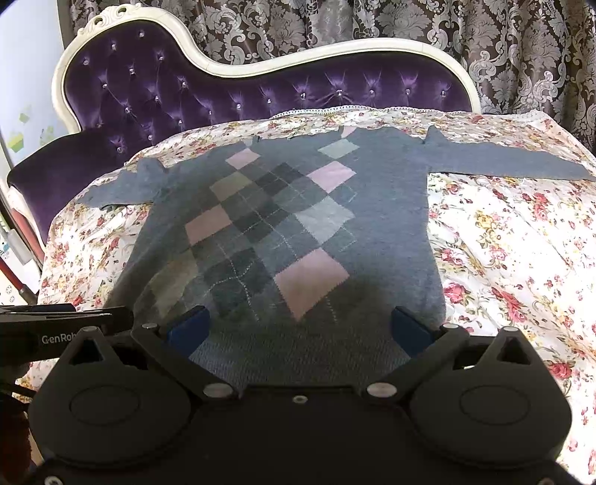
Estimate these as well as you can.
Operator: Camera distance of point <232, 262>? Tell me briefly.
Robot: Along the camera's viewing axis, point <232, 262> is 25.3 cm out.
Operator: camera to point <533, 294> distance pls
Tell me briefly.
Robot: In this image, the depth of point <533, 294> is roughly 22.5 cm.
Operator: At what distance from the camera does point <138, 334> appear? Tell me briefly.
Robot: Measured from the camera, point <138, 334> is 7.7 cm away.
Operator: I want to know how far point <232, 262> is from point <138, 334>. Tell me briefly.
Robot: The segment joining point <232, 262> and point <138, 334> has a length of 17.7 cm.
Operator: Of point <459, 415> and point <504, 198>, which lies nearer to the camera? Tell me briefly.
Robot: Of point <459, 415> and point <504, 198>, the lower depth value goes to point <459, 415>.
